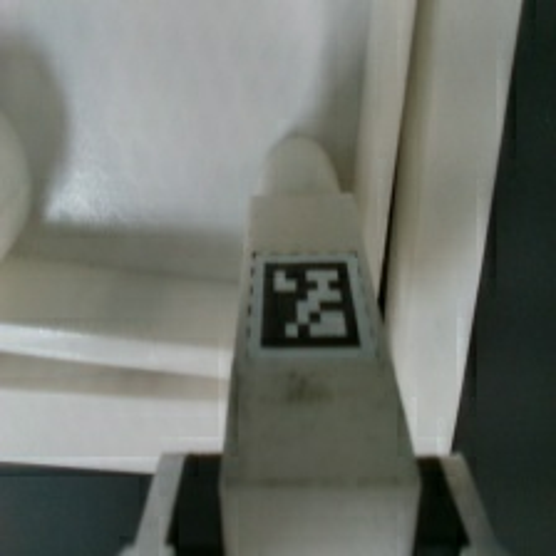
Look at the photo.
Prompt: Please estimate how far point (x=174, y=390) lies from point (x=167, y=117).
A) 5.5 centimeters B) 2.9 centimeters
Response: A)

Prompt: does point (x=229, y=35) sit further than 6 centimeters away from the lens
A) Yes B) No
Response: A)

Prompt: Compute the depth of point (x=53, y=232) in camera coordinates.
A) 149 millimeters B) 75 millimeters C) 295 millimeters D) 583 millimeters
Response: A)

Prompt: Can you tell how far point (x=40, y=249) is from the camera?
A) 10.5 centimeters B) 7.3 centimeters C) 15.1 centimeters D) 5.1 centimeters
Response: C)

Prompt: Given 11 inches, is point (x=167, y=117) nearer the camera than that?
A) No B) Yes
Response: B)

